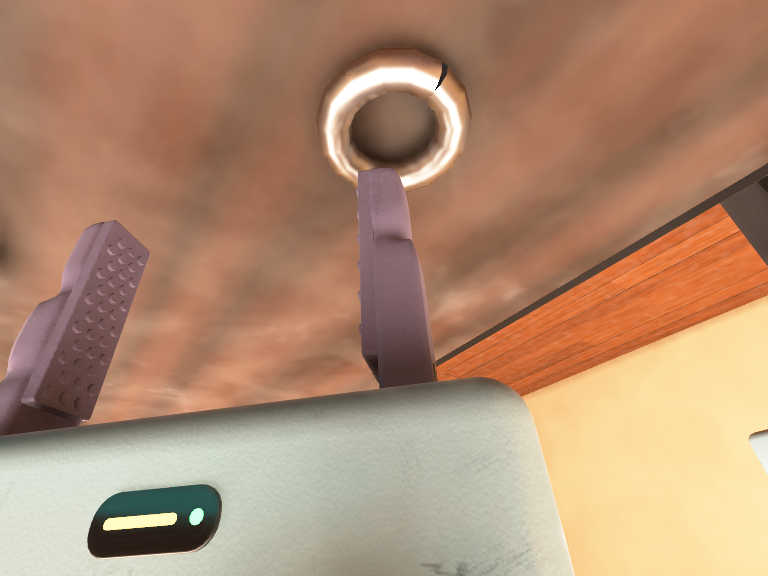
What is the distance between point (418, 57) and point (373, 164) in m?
0.033

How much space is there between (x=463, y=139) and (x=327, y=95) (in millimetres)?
39

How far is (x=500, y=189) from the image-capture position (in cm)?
14.1

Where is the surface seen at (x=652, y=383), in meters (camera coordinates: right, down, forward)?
(1.461, 0.520, 2.194)

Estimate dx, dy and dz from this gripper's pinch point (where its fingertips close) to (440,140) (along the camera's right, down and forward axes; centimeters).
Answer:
(2.2, -1.4, -0.2)

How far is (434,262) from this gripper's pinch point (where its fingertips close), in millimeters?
65

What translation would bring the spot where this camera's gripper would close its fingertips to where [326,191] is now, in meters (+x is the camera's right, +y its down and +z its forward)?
(-0.013, -0.006, 0.021)

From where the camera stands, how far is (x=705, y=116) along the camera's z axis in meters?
0.121

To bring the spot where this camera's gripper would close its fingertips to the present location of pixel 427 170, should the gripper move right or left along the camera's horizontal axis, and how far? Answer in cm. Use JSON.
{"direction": "right", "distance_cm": 1.9}

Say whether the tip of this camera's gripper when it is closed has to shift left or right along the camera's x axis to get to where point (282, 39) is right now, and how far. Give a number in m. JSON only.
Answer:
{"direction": "left", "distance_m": 0.018}

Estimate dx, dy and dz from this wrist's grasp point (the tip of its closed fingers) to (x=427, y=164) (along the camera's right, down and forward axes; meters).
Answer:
(0.019, -0.010, 0.004)

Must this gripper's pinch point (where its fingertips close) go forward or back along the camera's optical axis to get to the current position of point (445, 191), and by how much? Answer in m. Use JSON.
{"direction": "forward", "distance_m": 0.024}

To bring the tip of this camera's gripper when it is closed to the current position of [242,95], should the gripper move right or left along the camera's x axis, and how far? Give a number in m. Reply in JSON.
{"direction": "left", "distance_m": 0.032}

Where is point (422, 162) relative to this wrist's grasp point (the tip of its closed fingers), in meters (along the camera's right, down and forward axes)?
(0.018, -0.010, 0.005)

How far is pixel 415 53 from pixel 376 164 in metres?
0.033

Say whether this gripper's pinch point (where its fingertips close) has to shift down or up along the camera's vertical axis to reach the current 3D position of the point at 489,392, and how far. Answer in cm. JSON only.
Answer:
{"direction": "down", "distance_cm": 4.2}

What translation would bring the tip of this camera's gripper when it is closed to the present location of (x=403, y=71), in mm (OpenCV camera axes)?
(11, -24, -20)

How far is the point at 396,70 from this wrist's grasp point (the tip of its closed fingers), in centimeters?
3.3

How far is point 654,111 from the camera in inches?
4.68

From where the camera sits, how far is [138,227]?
0.146 meters
